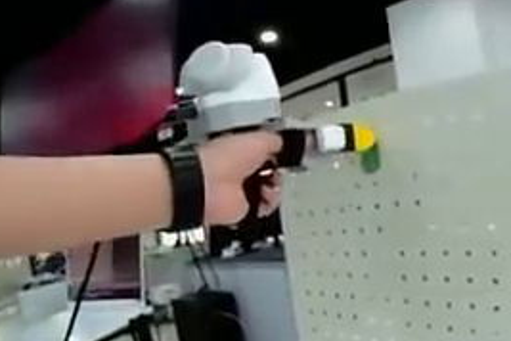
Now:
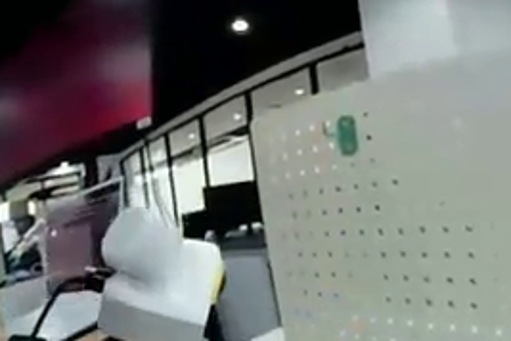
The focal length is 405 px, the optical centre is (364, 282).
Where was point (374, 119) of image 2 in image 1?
[398, 134]
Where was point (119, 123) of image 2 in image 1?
[142, 132]
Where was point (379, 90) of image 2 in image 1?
[405, 103]
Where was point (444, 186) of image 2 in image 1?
[469, 208]
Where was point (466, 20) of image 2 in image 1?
[494, 33]
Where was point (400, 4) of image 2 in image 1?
[429, 17]
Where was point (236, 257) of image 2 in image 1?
[260, 270]
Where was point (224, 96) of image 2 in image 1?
hidden
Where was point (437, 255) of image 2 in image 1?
[459, 279]
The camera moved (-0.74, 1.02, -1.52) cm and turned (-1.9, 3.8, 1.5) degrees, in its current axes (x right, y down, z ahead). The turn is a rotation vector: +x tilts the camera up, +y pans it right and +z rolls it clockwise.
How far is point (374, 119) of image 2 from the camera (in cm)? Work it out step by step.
In image 1: (398, 134)
Lens distortion: too large to triangulate
Depth: about 40.6 cm
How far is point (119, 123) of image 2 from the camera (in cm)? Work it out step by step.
In image 1: (142, 132)
Lens distortion: too large to triangulate
Depth: about 56.6 cm
